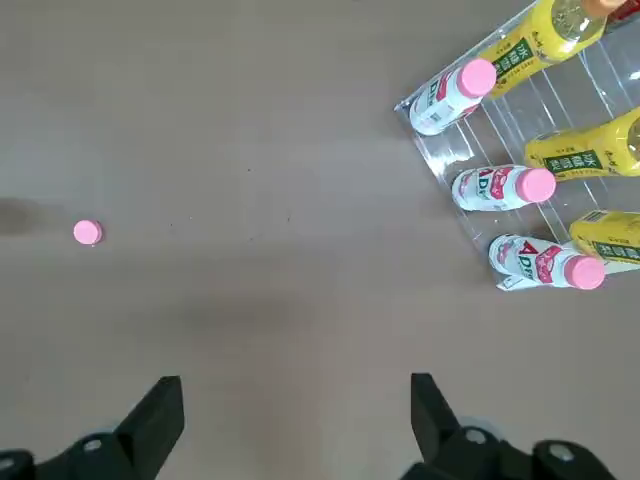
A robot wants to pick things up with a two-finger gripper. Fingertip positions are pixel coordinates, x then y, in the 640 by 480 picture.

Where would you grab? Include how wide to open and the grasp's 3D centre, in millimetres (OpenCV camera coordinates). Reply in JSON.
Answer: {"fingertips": [[515, 159], [517, 213]], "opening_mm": 65, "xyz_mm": [234, -66, 461]}

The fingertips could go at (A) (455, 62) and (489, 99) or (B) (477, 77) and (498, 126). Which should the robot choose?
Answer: A

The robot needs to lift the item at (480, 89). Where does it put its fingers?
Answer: [[440, 61], [487, 115]]

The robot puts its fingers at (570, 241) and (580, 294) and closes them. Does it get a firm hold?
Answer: Yes

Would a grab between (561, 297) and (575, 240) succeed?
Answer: Yes

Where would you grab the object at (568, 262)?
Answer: [[558, 292], [573, 243]]

